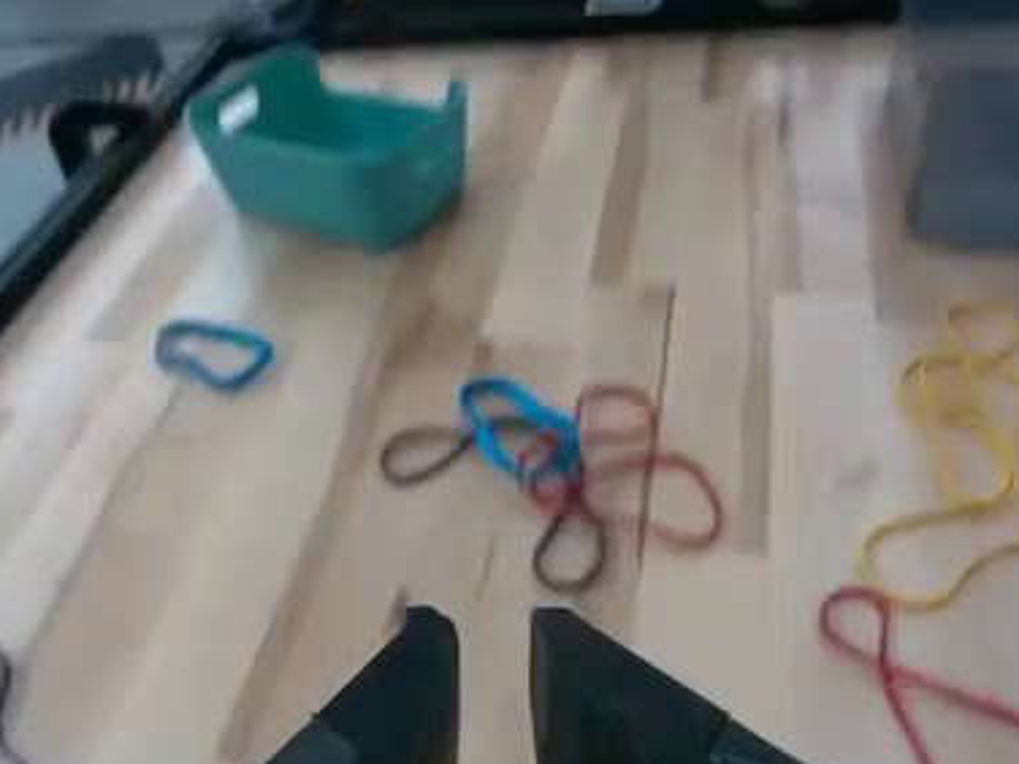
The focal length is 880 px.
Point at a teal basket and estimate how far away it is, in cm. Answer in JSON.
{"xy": [337, 161], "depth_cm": 43.5}
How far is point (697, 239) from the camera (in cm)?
44.3
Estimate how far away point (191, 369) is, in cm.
43.8
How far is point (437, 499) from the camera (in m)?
0.358
